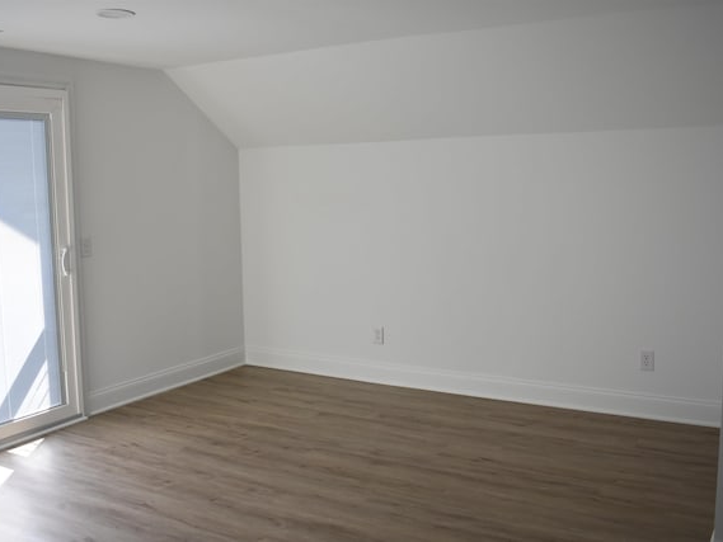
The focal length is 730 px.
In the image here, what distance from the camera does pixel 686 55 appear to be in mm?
3731

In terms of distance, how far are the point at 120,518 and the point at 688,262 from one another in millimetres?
3418

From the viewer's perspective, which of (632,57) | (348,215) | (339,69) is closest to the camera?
(632,57)

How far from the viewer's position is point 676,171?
4301 mm

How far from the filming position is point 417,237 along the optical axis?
5.16 metres

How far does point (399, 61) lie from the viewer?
170 inches

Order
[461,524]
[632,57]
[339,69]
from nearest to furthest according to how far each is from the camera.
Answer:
[461,524] → [632,57] → [339,69]

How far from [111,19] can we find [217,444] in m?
2.34

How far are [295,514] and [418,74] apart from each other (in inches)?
103

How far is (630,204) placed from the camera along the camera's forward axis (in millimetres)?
4446

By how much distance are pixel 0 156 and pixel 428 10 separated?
2.49 meters

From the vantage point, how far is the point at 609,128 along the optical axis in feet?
14.5

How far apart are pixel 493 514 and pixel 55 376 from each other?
2795 millimetres

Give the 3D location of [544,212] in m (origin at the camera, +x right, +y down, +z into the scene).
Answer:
(1.18, -0.38, 4.70)

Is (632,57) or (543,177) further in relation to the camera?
(543,177)

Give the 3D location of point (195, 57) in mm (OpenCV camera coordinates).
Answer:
(-1050, -1346, 4569)

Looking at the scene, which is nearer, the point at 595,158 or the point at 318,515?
the point at 318,515

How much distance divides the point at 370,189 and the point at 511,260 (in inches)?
45.8

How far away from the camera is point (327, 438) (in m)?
4.26

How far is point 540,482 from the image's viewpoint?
359 centimetres

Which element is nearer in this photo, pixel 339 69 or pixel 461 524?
pixel 461 524

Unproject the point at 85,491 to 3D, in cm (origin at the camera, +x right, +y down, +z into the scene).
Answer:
(-135, 108, 354)

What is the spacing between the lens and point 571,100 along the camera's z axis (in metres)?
4.26
